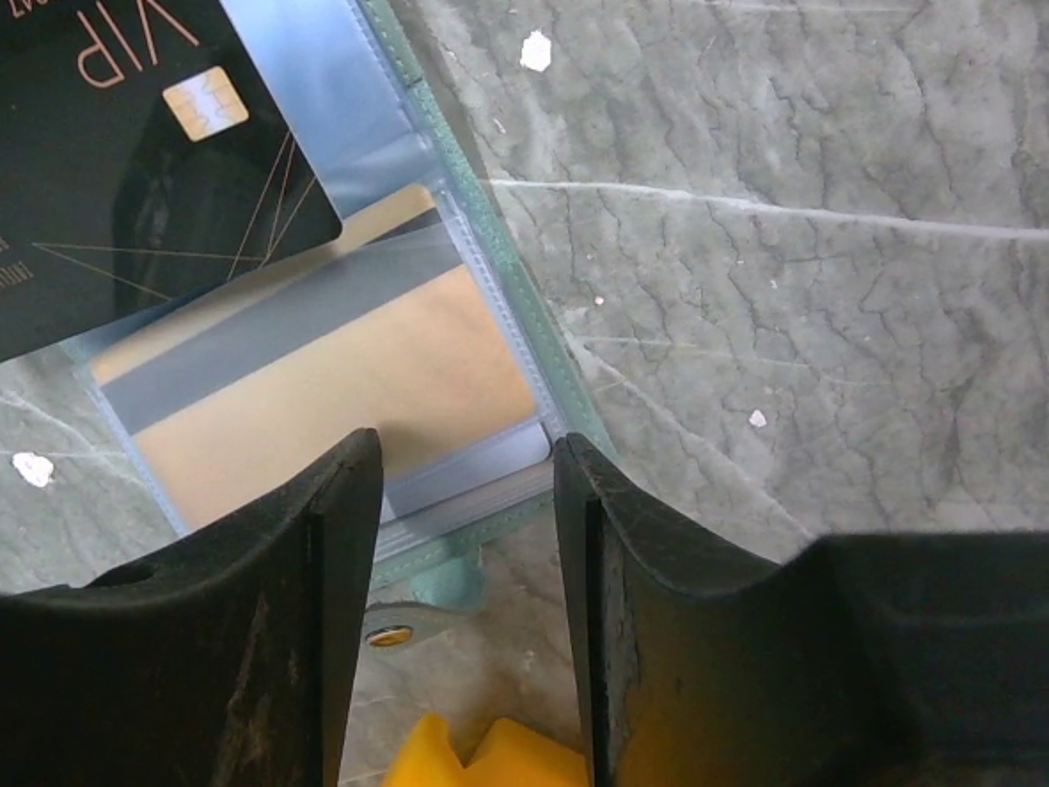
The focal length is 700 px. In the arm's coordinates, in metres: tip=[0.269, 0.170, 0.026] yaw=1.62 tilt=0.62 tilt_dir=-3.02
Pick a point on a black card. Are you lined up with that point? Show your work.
Black card: at (91, 134)
Spot straight below the gripper: (480, 436)
Offset right in the picture ≈ -0.062 m
Offset up in the picture ≈ 0.060 m
Picture right, in the arm's axes = (cos(yaw), sin(yaw)) = (cos(1.62), sin(1.62)) = (-0.049, 0.999)
Picture up, in the arm's axes = (-sin(yaw), cos(yaw)) = (-0.999, -0.049)
Move = offset right * picture right + offset up * picture up = -0.062 * (-0.049, 0.999) + 0.060 * (-0.999, -0.049) = (-0.057, -0.065) m
New position = tip + move = (0.269, 0.170) + (-0.057, -0.065) = (0.212, 0.105) m
Length of the move = sqrt((-0.057)^2 + (-0.065)^2) = 0.086 m
Lined up (within 0.02 m)? 0.086 >= 0.02, so no
